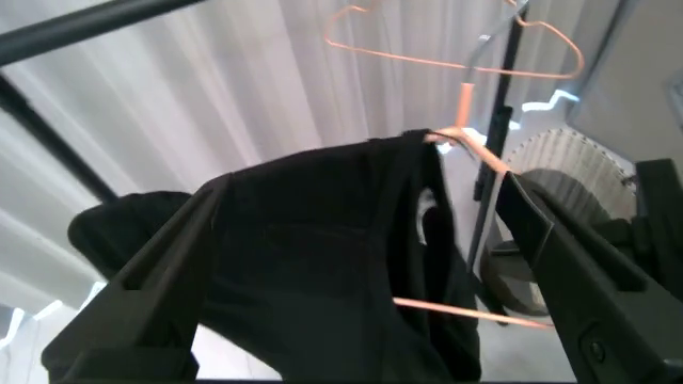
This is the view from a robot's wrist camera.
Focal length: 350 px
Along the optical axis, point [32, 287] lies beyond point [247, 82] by 17cm.
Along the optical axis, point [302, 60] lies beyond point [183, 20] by 21cm.
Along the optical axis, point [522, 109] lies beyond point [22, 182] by 69cm.
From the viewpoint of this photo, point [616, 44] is 140cm away.
